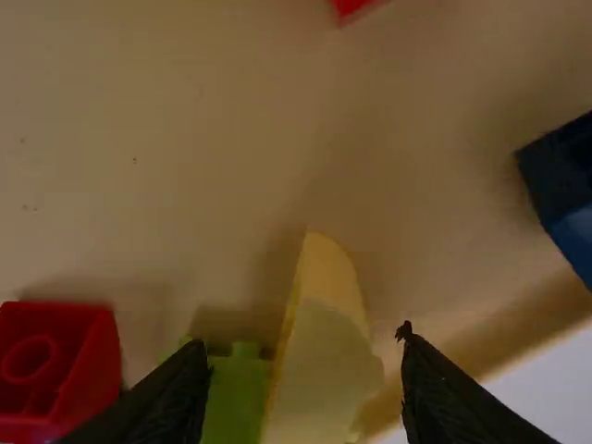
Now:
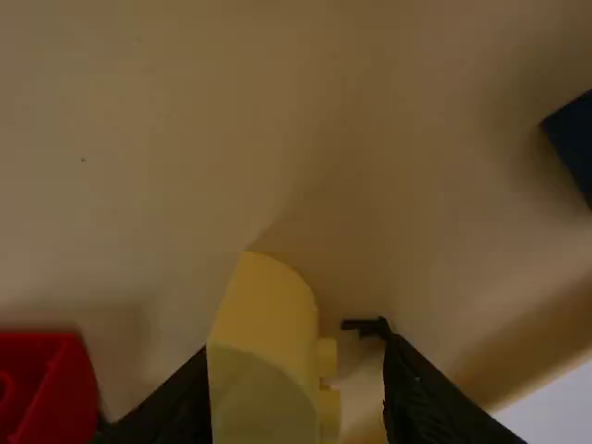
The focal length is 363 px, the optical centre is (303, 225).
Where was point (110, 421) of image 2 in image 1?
[128, 388]
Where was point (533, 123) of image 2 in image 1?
[505, 155]
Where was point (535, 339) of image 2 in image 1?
[500, 333]
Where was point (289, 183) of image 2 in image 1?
[304, 190]
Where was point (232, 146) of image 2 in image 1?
[259, 157]
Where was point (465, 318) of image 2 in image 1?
[443, 313]
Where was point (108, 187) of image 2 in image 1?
[151, 184]
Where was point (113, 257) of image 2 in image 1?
[148, 243]
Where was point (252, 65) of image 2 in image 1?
[281, 93]
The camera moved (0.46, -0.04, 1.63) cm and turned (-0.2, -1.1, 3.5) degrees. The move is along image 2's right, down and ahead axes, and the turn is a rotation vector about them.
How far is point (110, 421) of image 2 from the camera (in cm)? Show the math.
Match in image 1: (128, 388)
Lens distortion: small
Corrected for the turn = (128, 388) rotated by (0.2, 1.1, -3.5) degrees = (147, 395)
Disparity in x = 147 - 110 = 37 px
Pixels from centre = 147 - 303 = -156 px
Depth = (focal length * move right - pixels from centre * move ahead) / disparity = (363 * 0.46 - (-156) * 1.63) / 37 = (166.98 - (-254.28)) / 37 = 421.26 / 37 = 11.4 cm
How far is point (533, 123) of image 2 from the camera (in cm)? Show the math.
Match in image 1: (505, 155)
Lens distortion: small
Corrected for the turn = (505, 155) rotated by (0.2, 1.1, -3.5) degrees = (510, 140)
Disparity in x = 510 - 533 = -23 px
Pixels from centre = 510 - 303 = 207 px
Depth = (focal length * move right - pixels from centre * move ahead) / disparity = (363 * 0.46 - 207 * 1.63) / (-23) = (166.98 - 337.41) / (-23) = -170.43 / (-23) = 7.4 cm
